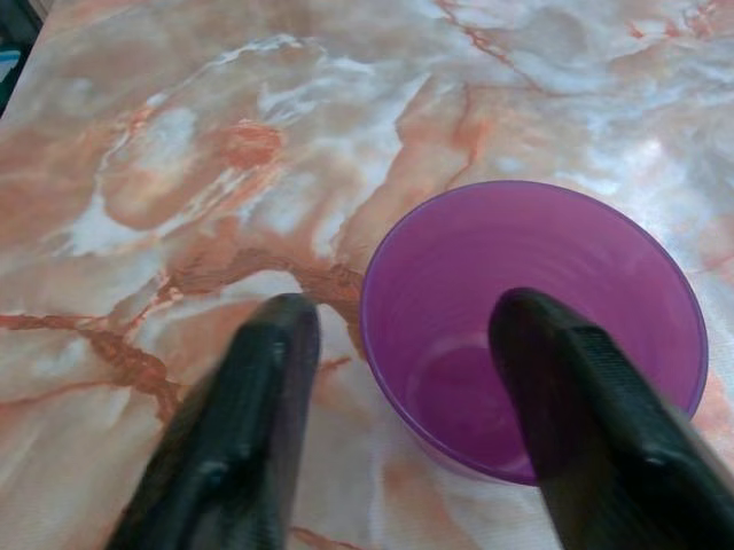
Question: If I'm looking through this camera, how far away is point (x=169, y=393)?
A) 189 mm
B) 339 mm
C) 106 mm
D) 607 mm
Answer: A) 189 mm

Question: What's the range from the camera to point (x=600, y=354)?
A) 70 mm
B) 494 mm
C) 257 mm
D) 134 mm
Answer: A) 70 mm

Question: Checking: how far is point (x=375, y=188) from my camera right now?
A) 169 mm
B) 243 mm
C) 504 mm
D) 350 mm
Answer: B) 243 mm

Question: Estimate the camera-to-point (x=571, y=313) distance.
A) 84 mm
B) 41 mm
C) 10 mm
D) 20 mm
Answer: A) 84 mm

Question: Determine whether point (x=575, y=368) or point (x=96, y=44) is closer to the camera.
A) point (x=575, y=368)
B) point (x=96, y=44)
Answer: A) point (x=575, y=368)

